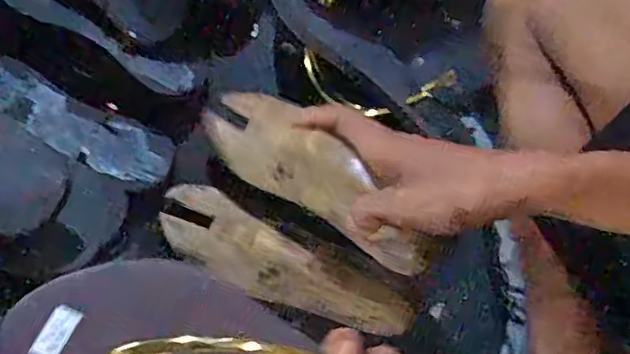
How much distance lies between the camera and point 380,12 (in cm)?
58.2

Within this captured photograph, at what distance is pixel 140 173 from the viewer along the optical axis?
0.56 m

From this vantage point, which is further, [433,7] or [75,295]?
[433,7]

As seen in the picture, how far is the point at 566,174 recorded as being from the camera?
376 mm

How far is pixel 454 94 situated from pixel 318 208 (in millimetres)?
186

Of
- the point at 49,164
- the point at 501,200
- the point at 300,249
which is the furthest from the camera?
the point at 49,164

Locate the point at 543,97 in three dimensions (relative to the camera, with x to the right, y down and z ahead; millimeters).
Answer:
(178, -62, 476)

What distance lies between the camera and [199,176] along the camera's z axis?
0.56 m

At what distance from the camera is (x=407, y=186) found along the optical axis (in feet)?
1.27

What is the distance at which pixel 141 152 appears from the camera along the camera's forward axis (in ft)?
1.83

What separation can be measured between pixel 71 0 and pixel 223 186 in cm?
22.2

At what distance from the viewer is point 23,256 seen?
19.94 inches

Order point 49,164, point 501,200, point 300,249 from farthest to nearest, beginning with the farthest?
point 49,164, point 300,249, point 501,200

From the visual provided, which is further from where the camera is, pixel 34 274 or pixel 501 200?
pixel 34 274

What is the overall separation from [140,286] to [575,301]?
34.7 cm

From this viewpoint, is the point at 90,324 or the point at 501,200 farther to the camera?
the point at 90,324

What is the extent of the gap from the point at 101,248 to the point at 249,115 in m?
0.17

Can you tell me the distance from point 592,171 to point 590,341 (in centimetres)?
14.0

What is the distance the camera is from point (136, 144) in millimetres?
560

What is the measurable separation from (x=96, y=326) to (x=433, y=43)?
15.28 inches

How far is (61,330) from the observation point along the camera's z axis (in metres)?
0.30

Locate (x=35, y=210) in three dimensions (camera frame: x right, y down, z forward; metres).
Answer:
(-0.239, 0.029, 0.522)

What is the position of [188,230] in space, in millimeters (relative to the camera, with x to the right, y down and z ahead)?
(-113, 48, 545)
